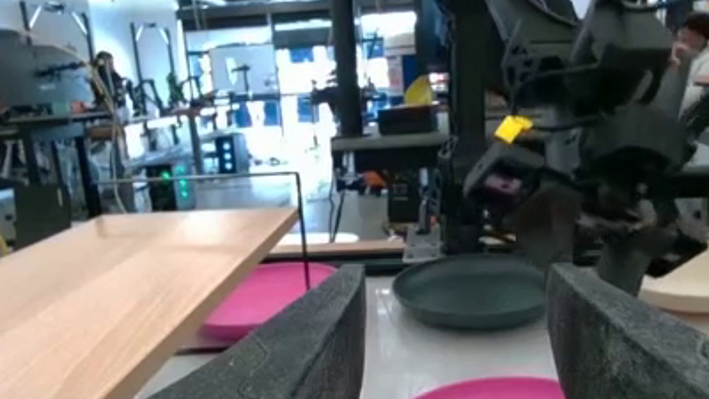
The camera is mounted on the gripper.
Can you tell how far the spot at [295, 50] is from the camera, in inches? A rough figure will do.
179 in.
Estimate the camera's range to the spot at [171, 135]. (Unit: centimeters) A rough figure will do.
443 cm.
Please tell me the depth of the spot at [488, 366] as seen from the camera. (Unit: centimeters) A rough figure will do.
51 cm.
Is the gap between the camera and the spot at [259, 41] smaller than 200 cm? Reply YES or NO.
NO.
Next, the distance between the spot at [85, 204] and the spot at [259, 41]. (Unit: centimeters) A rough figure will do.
175 cm.
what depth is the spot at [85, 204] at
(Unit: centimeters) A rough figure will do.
396 cm.
